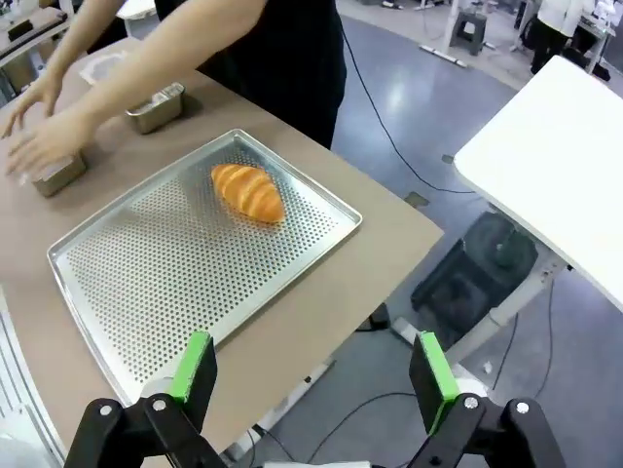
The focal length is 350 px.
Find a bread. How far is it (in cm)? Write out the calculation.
Position in the image: (249, 190)
Edge pixels: (238, 210), (261, 169)
Size in the image = √((261 − 238)² + (210 − 169)²) = 47 px
Real size ≈ 6.9 cm
Depth = focal length × real size ÷ size in the image = 350 × 6.9 ÷ 47 = 51.4 cm
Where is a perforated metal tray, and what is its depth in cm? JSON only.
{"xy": [167, 263], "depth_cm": 46.3}
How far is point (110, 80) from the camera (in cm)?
39.4
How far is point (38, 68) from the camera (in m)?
1.45
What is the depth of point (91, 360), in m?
0.37
